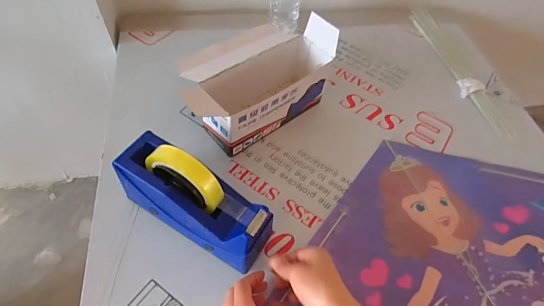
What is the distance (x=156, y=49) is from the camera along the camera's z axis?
2.090 feet

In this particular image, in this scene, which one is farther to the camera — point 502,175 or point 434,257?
point 502,175

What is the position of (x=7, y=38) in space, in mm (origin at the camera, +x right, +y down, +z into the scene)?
(-632, -272, 780)

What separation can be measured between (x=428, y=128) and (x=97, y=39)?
65.0cm

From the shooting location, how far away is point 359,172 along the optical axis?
531 mm

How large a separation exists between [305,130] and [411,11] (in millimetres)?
485

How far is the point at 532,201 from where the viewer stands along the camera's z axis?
0.534 meters

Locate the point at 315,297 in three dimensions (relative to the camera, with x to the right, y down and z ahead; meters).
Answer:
(0.043, 0.143, 0.321)

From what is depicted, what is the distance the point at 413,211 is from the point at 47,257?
0.910 metres

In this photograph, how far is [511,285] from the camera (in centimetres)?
44.0

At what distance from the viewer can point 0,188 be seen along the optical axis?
0.914 meters

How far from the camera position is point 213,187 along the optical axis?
1.241ft

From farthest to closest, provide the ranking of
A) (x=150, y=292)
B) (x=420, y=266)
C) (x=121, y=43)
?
(x=121, y=43), (x=420, y=266), (x=150, y=292)

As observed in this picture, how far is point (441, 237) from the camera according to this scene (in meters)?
0.473

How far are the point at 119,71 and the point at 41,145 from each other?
492 mm

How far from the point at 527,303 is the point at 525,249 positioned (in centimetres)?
8.4

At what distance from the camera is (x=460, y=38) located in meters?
0.781

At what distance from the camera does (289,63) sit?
23.38 inches

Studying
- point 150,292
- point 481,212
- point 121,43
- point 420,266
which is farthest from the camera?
point 121,43

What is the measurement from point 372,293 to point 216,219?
0.748ft

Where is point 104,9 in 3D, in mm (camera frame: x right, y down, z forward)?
(-362, -308, 704)

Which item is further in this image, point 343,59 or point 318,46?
point 343,59
